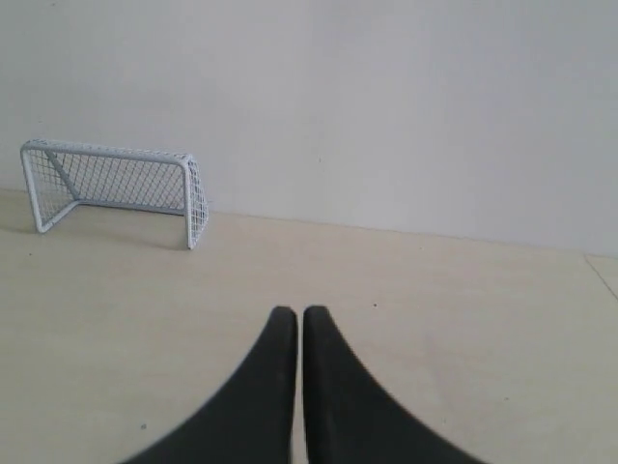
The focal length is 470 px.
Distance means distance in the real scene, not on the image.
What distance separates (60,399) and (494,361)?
0.399 metres

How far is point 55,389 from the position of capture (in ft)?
1.343

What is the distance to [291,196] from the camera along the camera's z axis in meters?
0.669

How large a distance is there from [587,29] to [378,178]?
0.286 meters

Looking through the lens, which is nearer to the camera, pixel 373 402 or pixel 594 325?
pixel 373 402

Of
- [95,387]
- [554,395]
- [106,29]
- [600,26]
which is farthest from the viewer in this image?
[106,29]

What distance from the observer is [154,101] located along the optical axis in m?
0.614

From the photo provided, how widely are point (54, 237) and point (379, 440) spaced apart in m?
0.634

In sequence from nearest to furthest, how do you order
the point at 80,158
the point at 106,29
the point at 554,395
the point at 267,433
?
the point at 267,433 < the point at 554,395 < the point at 106,29 < the point at 80,158

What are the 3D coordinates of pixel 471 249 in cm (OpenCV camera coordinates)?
(22.6, 5.2, 65.7)

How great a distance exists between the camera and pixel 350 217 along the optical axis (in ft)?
2.220

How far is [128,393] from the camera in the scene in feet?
1.348

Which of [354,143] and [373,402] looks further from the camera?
[354,143]

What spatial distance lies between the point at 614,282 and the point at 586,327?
12.2cm

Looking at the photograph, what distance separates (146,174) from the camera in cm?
65.0

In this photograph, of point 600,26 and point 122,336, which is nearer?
point 122,336

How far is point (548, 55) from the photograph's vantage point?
1.777ft

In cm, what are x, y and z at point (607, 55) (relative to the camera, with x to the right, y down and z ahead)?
(33.5, -17.4, 53.6)

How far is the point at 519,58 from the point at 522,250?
0.865 feet

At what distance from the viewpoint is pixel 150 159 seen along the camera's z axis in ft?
1.781

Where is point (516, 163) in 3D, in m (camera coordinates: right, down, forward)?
(0.266, -0.061, 0.613)

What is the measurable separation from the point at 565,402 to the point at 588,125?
1.076 ft

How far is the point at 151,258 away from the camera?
22.94 inches
